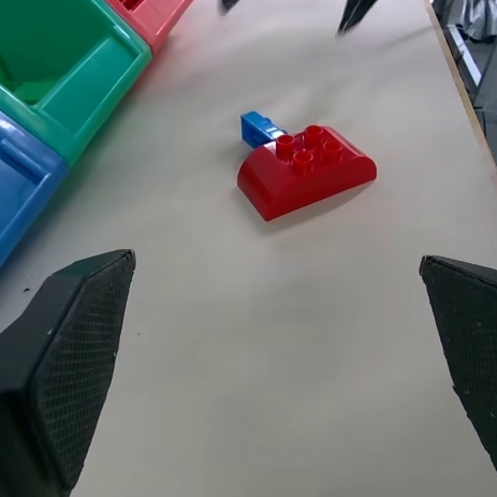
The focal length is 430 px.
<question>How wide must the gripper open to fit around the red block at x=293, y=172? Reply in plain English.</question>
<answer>Maybe 3.5 centimetres.</answer>
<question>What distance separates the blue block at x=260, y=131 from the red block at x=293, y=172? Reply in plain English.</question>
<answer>It comes to 4.2 centimetres.</answer>
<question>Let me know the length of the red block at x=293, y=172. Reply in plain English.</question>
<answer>It comes to about 6.0 centimetres.</answer>
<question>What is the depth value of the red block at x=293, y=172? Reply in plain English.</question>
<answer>20.3 centimetres or so.</answer>
